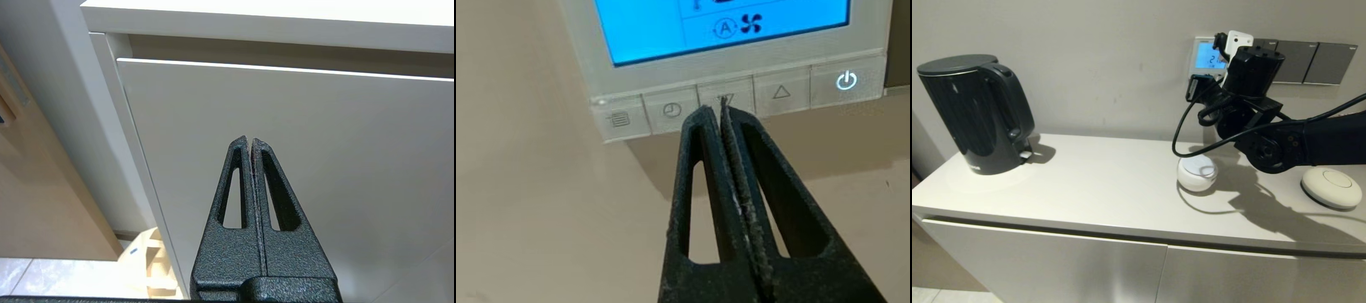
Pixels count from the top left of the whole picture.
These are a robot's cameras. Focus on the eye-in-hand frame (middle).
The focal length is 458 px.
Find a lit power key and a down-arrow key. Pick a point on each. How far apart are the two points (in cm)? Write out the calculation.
Lit power key: at (846, 80), depth ≈ 13.1 cm
Down-arrow key: at (732, 94), depth ≈ 13.2 cm
Gap in the image plane ≈ 3.3 cm
Depth gap = 13.2 − 13.1 = 0.1 cm
Total distance = √(gap in the image plane² + depth gap²) = √(3.3² + 0.1²) = 3.3 cm
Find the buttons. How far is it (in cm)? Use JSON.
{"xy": [782, 94], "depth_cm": 13.3}
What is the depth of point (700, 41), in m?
0.125
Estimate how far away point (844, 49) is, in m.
0.126
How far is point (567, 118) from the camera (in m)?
0.188
